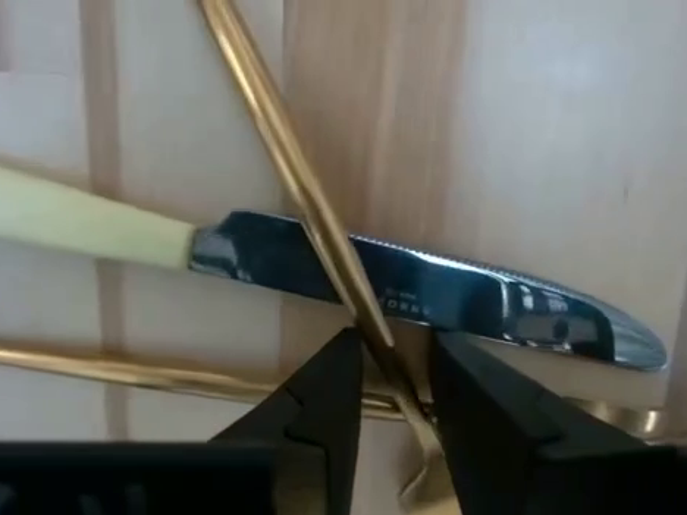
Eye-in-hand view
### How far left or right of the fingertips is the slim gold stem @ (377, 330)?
left by 6 millimeters

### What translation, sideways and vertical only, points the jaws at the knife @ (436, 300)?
right by 6 millimeters, then up by 15 millimeters

